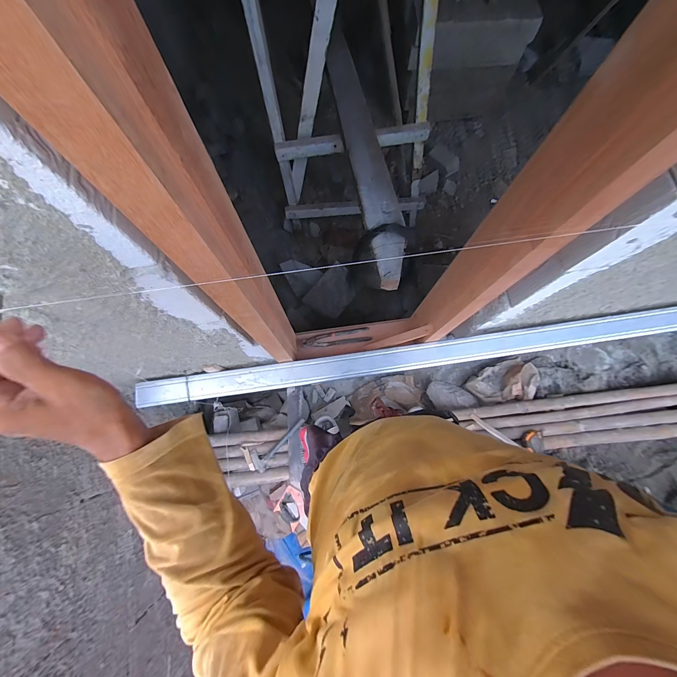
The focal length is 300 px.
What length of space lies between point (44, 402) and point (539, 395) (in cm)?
162.0

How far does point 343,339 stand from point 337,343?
0.023 meters

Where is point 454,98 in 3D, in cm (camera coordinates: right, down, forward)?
(65.9, -136.2, 171.6)

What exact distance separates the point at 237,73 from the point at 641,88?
7.023 ft

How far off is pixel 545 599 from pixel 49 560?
99.7 centimetres

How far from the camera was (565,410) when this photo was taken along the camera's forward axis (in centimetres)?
129.2

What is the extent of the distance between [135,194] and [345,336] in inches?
30.32

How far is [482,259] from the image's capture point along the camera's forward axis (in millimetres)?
512

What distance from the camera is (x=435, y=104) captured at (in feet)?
5.853

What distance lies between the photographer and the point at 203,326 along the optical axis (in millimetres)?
551

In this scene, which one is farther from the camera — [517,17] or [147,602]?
[517,17]

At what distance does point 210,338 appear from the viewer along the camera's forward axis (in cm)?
60.2

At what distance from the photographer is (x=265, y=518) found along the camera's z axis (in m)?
1.421

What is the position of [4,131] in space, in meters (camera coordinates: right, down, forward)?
(-0.207, -0.129, 0.188)

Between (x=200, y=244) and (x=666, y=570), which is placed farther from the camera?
(x=200, y=244)

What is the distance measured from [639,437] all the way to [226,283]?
170.7 centimetres

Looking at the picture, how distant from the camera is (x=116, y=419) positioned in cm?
24.9

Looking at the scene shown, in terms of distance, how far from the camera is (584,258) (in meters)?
0.525

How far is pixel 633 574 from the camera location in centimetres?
15.7

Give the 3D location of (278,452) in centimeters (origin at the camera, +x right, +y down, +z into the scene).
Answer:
(-24.3, 46.6, 123.3)

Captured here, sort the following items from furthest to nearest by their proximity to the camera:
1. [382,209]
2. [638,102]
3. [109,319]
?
[382,209] > [109,319] > [638,102]

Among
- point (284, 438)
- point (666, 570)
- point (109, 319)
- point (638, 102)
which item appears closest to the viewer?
point (666, 570)

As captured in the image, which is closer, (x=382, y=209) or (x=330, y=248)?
(x=382, y=209)
